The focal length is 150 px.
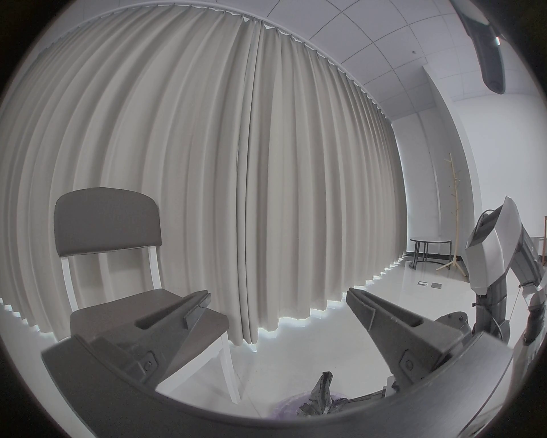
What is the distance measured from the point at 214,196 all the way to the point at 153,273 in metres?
0.441

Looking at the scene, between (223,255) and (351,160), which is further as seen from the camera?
(351,160)

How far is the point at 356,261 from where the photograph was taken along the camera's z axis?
47.57 inches

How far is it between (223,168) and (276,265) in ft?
1.930

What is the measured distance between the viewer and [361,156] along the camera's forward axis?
123.2 cm

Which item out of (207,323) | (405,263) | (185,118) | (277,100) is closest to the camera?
(207,323)

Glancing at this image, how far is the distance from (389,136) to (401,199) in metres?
1.050

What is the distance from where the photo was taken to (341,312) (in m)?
0.961

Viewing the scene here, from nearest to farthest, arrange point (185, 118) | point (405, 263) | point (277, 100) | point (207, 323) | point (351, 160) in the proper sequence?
point (207, 323) < point (185, 118) < point (277, 100) < point (351, 160) < point (405, 263)

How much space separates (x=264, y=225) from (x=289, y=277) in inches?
14.88

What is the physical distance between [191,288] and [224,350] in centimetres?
39.7

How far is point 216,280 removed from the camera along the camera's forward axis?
2.209 ft

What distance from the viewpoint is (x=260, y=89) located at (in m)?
0.734

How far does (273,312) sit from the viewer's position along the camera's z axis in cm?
80.0

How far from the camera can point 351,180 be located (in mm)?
1126

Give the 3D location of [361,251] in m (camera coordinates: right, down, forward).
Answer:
(0.837, 0.296, 1.247)

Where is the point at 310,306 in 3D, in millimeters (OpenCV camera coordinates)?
(286, 647, 986)

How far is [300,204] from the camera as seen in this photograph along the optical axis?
2.888ft

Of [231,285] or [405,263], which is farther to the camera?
[405,263]

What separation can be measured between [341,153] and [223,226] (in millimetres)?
1087

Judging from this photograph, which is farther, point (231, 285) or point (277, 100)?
point (277, 100)

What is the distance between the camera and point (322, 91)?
1.021 m

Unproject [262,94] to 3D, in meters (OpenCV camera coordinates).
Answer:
(-0.064, -0.788, 0.756)
